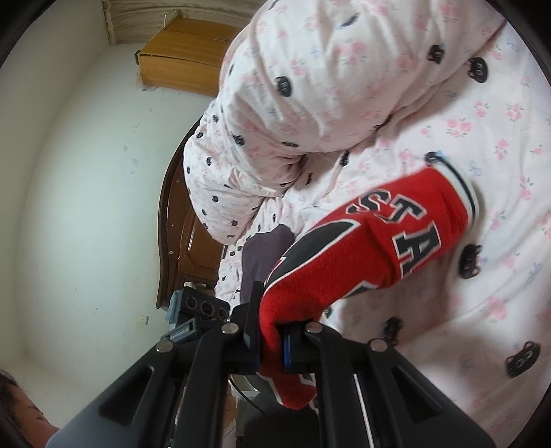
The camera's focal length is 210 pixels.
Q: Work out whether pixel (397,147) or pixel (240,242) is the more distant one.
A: Comparing pixel (397,147) with pixel (240,242), the object at greater depth is pixel (240,242).
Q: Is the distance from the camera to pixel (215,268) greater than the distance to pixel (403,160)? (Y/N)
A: Y
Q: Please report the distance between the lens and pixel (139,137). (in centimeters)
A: The distance from the camera to pixel (139,137) is 142 cm.
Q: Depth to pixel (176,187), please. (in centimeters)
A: From the viewpoint of this photo, pixel (176,187) is 149 cm away.
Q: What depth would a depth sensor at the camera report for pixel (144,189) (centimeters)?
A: The distance from the camera to pixel (144,189) is 145 cm.
